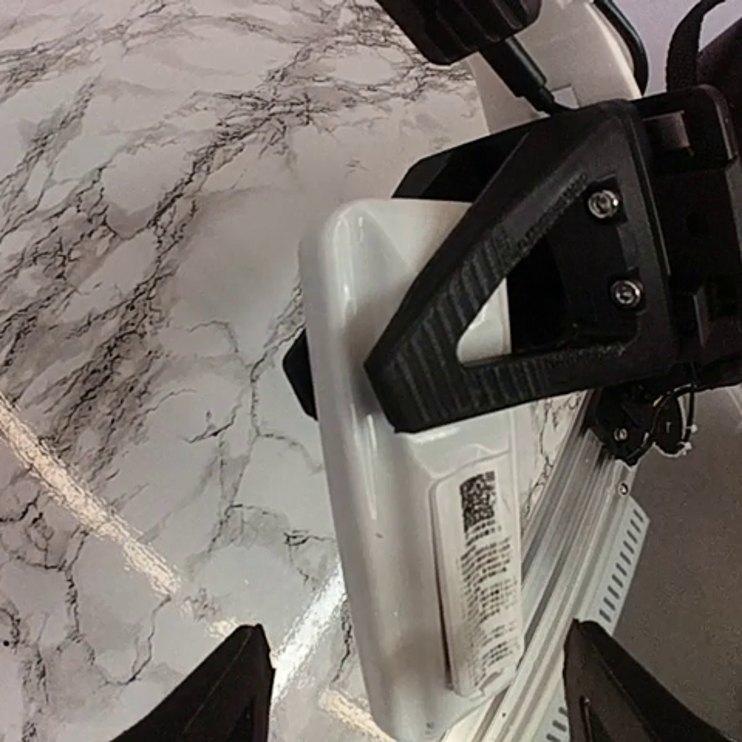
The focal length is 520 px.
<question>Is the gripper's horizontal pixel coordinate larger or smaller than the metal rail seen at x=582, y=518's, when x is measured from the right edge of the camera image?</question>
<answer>larger</answer>
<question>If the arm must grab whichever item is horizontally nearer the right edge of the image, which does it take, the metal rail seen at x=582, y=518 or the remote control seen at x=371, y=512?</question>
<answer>the metal rail</answer>
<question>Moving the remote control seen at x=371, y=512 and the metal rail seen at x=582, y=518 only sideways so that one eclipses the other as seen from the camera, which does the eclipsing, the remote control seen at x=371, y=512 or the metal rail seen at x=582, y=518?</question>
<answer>the remote control</answer>
